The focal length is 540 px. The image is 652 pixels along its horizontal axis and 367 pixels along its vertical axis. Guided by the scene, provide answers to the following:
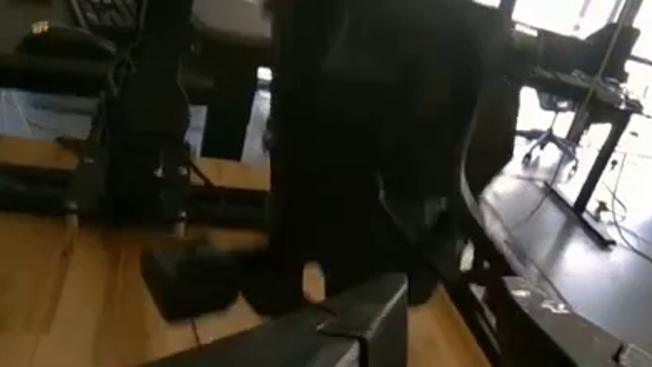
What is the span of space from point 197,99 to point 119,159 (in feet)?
1.170

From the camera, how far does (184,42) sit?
54.4cm

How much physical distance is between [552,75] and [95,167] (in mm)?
2232

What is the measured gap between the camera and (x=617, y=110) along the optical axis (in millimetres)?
2469

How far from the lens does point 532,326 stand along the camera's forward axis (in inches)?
3.03

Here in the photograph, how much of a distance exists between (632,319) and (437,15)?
2.447 meters

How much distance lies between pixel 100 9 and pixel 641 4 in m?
3.888

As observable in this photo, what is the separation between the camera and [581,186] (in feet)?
10.629

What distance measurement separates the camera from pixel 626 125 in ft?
8.972

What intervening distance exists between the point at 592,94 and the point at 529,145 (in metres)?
1.260

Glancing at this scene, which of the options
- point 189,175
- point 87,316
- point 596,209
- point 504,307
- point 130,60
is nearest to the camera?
point 504,307

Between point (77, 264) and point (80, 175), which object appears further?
point (80, 175)

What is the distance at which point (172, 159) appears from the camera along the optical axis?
2.106 ft

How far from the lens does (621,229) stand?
2.964m

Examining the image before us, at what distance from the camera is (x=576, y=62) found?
2539 mm

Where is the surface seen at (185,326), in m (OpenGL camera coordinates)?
(-0.125, -0.130, -0.510)

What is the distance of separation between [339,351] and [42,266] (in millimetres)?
550

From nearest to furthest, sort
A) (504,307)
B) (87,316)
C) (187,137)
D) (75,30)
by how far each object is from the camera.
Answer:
(504,307) → (87,316) → (75,30) → (187,137)

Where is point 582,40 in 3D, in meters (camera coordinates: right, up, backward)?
(1.272, 0.711, -2.539)

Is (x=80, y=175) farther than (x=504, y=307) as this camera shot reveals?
Yes

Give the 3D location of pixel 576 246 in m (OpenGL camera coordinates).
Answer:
(1.314, -0.328, -2.670)

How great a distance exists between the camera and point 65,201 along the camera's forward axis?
609mm

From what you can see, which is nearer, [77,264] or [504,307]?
[504,307]
